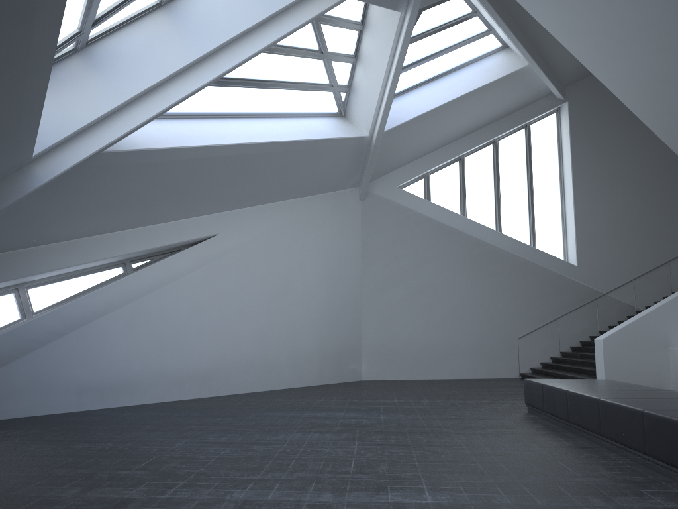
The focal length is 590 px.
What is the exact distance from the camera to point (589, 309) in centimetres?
1984

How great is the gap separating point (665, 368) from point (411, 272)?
778 cm

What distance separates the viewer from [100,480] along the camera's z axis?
5.35m

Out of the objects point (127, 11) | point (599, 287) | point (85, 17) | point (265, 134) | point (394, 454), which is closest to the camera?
point (394, 454)

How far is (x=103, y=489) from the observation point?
5.02 m

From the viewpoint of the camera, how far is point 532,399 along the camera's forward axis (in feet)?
32.5

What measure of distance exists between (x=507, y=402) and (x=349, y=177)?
8432mm

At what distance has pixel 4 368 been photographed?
9.35m

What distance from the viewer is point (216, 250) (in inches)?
526

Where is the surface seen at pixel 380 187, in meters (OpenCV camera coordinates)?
(1.32, -2.15, 18.77)

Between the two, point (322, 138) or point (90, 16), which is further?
point (322, 138)

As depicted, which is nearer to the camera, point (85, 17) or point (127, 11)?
point (85, 17)

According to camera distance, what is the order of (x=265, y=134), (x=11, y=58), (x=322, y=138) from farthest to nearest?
(x=322, y=138), (x=265, y=134), (x=11, y=58)

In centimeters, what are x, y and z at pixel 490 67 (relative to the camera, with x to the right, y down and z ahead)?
(476, -586, 1846)

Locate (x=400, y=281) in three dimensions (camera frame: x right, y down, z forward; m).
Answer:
(1.95, 0.84, 18.49)

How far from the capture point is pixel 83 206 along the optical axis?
1051cm

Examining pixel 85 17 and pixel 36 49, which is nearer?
pixel 36 49

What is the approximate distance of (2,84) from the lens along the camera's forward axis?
5.46 meters

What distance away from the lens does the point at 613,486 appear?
514cm

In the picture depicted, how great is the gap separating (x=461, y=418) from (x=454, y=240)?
1025cm

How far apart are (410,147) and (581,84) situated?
7.40 m

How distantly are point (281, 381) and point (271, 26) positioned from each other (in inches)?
330

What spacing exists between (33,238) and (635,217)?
1904 centimetres
